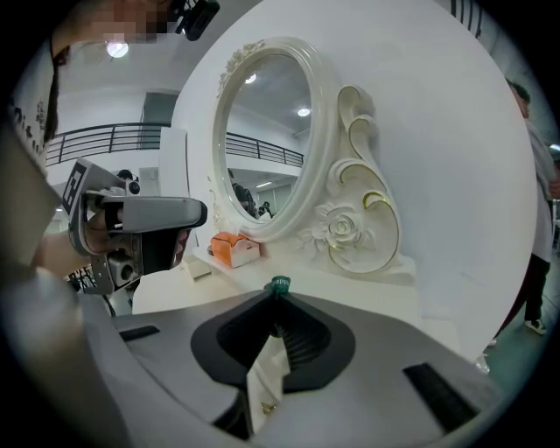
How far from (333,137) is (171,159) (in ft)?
4.349

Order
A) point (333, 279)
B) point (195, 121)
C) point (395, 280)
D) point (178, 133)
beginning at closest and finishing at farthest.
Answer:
point (395, 280) → point (333, 279) → point (195, 121) → point (178, 133)

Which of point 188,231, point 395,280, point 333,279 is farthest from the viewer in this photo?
point 333,279

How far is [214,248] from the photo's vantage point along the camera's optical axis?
1.270 feet

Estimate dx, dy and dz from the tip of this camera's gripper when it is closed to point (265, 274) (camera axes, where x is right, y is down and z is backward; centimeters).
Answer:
(-2.7, 5.9, -17.3)

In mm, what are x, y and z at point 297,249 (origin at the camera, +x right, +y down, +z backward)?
(35, 57, -285)

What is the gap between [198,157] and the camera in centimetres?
73.5

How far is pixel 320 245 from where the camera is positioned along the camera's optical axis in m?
0.239

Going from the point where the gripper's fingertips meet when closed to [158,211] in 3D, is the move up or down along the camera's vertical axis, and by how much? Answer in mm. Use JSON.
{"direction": "up", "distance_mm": 64}

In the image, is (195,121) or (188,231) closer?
(188,231)

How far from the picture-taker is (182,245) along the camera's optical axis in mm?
139

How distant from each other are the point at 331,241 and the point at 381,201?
94 mm

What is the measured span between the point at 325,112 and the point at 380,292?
0.290 m

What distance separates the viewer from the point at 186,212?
0.341 ft

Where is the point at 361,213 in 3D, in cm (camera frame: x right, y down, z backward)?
(12.0, -1.4, -17.9)

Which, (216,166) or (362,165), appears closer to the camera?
(362,165)

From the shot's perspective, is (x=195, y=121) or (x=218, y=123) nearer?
(x=218, y=123)

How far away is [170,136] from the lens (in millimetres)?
852

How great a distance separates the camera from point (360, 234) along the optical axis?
174 mm

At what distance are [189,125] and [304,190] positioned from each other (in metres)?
1.288

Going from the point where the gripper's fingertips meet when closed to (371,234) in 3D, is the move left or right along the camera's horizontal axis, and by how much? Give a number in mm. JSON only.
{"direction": "right", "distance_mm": 140}

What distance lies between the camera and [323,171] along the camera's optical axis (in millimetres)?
198

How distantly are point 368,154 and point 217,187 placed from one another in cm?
49.8

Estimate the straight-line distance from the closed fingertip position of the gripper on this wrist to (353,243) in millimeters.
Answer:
141

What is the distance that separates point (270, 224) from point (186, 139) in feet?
4.238

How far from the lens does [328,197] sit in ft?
0.696

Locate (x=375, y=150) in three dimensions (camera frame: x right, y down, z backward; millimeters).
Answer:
(141, -109, -158)
